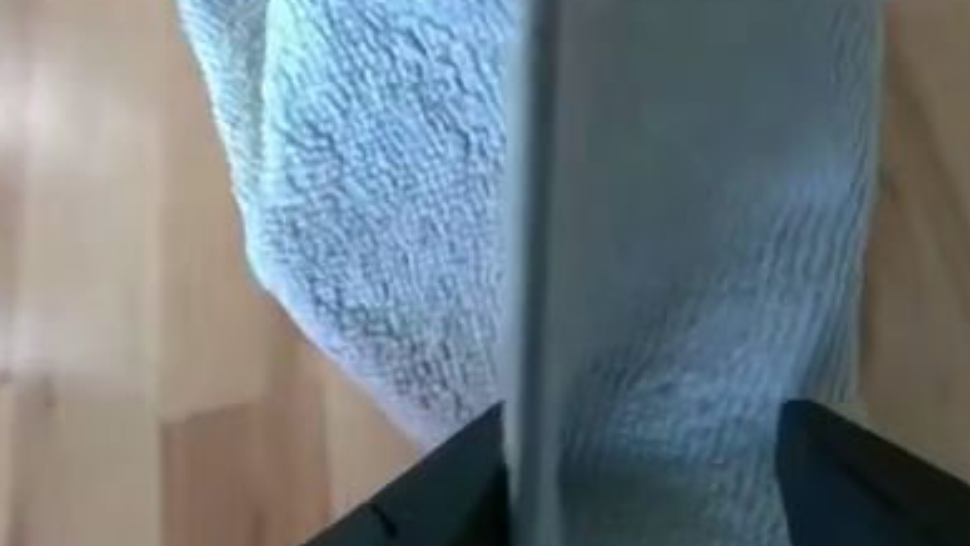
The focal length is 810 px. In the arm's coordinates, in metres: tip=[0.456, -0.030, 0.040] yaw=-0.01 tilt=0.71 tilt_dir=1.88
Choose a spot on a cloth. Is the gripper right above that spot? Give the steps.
Cloth: at (662, 269)
Going straight down, the gripper lands at: (678, 450)
Offset right in the picture: about 0.000 m
Offset up in the picture: about 0.026 m
Picture right, in the arm's axes = (cos(yaw), sin(yaw)) = (cos(-0.01), sin(-0.01)) = (1.000, -0.010)
Picture up, in the arm's axes = (-sin(yaw), cos(yaw)) = (0.010, 1.000)
Move = offset right * picture right + offset up * picture up = 0.000 * (1.000, -0.010) + 0.026 * (0.010, 1.000) = (0.000, 0.026) m
Target = tip + move = (0.456, -0.030) + (0.000, 0.026) = (0.456, -0.004) m
Length of the move = sqrt(0.000^2 + 0.026^2) = 0.026 m
Lined up (within 0.02 m)? 0.026 >= 0.02, so no
